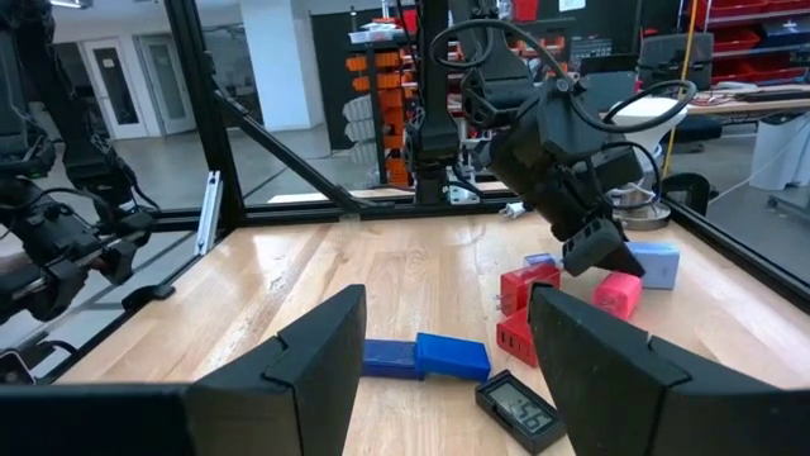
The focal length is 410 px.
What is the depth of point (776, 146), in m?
2.837
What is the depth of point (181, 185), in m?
3.383
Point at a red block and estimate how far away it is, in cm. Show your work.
Position in the image: (616, 295)
Opposite edges: (600, 283), (637, 302)
Size in pixels = √((637 - 600)² + (302 - 283)²) = 42 px
True size ≈ 3.9 cm
Depth = focal length × true size / size in pixels = 410 × 3.9 / 42 = 38.1 cm
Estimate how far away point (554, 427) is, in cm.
28.0
